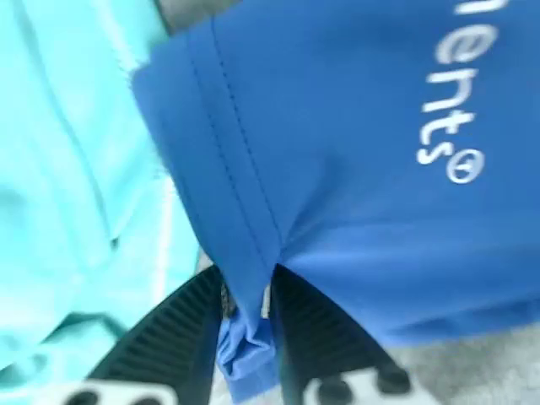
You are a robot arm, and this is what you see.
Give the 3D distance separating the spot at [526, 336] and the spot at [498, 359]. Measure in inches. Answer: Around 0.9 inches.
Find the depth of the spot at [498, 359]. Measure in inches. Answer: The depth is 8.9 inches.
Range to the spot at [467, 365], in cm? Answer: That's 22.3 centimetres.
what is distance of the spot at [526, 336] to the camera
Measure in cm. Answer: That's 21.7 centimetres.
